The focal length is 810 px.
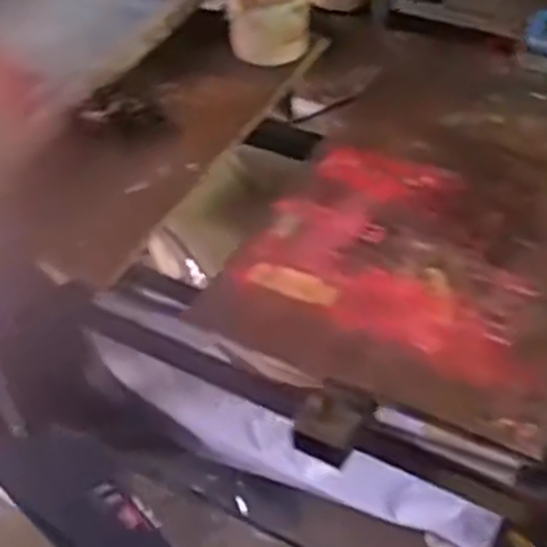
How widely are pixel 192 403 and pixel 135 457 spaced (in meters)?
0.213

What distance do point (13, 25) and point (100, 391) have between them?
2.500ft

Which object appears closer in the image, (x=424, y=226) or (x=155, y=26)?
(x=424, y=226)

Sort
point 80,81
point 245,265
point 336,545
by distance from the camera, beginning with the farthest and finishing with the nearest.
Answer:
point 336,545 > point 80,81 > point 245,265

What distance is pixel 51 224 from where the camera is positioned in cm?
109.5

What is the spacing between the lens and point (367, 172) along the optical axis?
1.071 m

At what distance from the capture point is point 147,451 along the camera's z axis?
69.18 inches

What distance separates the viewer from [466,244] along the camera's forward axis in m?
0.996

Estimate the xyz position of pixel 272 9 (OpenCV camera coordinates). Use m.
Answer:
(-0.002, -0.395, 1.212)

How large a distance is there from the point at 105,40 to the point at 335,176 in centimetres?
51.1

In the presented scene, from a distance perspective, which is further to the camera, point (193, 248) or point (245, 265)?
point (193, 248)

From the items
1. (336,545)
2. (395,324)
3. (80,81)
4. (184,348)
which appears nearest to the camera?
(395,324)

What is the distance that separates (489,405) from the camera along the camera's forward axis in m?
0.828

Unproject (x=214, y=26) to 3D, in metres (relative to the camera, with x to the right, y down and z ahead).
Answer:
(-0.101, -0.422, 1.379)

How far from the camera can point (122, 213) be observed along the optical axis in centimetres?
109.9

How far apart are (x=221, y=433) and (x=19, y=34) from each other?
866 millimetres

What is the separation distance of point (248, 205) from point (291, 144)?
58.3cm

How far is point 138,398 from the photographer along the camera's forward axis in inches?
67.23

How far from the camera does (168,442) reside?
68.54 inches

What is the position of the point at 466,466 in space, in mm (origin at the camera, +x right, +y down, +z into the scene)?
(229, 229, 983)

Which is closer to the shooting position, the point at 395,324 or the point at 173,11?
the point at 395,324

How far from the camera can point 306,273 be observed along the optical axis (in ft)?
3.098

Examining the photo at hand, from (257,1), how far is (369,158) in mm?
321
